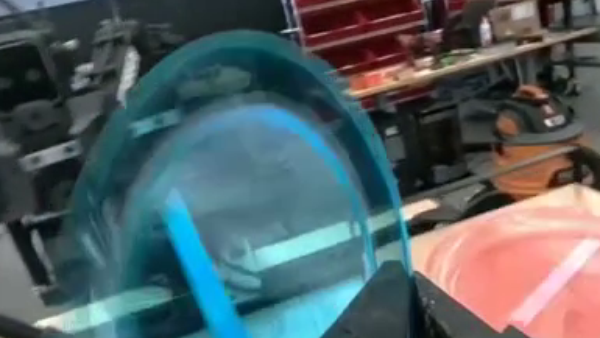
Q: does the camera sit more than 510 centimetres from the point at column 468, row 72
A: No
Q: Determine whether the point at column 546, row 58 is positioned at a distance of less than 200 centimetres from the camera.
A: No
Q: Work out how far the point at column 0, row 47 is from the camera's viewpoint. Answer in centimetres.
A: 34.1 centimetres
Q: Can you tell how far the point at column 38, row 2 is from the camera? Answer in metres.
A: 4.478 metres
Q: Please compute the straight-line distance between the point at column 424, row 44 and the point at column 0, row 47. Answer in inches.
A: 125.0 inches
